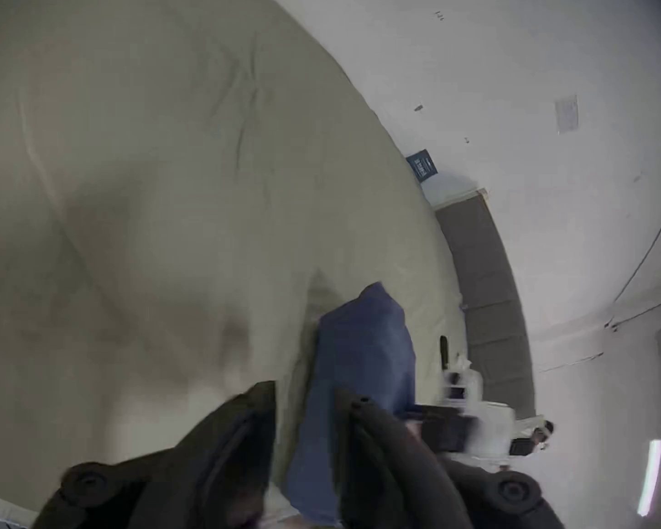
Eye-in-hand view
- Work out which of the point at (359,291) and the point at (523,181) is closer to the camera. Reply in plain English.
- When the point at (359,291) and the point at (523,181) are compared by distance to the camera, the closer is the point at (359,291).
